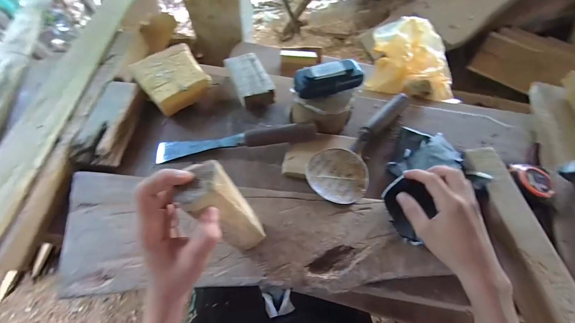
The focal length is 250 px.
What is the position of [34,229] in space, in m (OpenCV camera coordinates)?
(-0.343, 0.092, 0.343)

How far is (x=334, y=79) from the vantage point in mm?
385

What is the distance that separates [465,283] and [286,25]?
2272mm

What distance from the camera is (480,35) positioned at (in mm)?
1401

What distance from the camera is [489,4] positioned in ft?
4.334

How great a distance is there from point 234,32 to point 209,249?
0.674 m

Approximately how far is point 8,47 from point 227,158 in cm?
54.0

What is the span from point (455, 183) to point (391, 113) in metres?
0.186

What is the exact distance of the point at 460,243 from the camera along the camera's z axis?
0.265m

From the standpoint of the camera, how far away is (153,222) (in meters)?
0.204

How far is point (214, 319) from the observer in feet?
1.476

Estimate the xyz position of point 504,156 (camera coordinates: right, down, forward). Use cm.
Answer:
(37.8, -0.8, 44.1)

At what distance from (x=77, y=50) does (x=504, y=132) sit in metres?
0.792

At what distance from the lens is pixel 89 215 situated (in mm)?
358

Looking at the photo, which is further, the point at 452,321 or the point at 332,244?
the point at 452,321

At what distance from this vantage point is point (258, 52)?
75.2cm

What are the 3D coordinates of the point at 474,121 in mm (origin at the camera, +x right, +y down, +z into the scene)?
(354, -76, 479)

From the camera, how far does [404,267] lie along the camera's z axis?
32.5 cm

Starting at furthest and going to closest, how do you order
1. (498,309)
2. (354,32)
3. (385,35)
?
1. (354,32)
2. (385,35)
3. (498,309)

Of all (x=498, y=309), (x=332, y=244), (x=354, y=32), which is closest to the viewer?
(x=498, y=309)

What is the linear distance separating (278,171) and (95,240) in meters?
0.267

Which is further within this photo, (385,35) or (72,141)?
(385,35)
